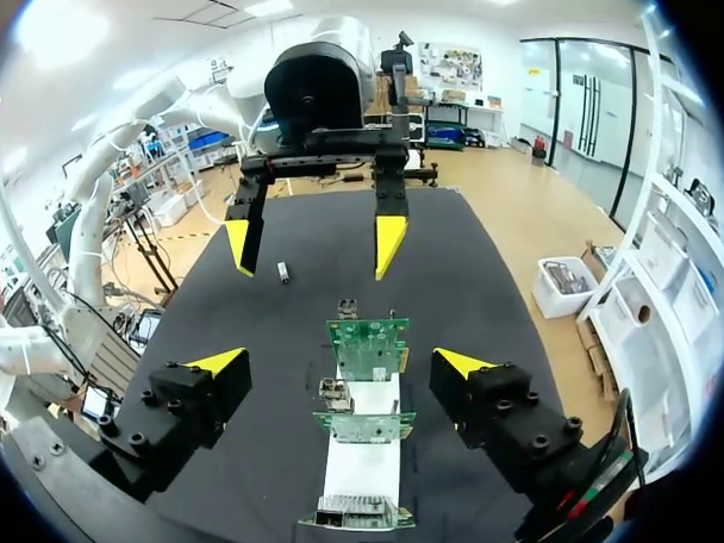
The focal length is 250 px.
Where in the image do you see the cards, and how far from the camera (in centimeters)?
(368, 345), 21.6 centimeters

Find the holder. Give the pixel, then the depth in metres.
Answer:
[363,469], 0.203 metres

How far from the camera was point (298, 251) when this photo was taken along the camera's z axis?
0.51m

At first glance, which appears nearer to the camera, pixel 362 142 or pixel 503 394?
pixel 503 394

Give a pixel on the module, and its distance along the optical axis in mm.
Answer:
(284,272), 457 mm

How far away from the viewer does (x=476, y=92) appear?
10.308ft

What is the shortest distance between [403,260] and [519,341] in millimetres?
254

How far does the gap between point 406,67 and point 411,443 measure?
2656 millimetres

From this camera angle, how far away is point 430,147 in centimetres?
337.3

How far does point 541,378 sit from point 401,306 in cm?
24.3

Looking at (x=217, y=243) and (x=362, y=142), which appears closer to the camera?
(x=362, y=142)

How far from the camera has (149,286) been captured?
1.62 metres

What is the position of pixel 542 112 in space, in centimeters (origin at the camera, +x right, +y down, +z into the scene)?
(314.9, -269.1, 282.2)

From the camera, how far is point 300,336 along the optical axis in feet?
1.18

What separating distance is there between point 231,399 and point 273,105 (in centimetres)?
19.3

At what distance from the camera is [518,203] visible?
2091 millimetres

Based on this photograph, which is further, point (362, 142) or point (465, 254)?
point (465, 254)

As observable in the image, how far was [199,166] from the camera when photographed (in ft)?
12.02

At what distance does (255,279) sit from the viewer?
46.0 cm

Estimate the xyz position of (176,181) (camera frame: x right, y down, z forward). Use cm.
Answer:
(-302.2, -146.8, 311.1)
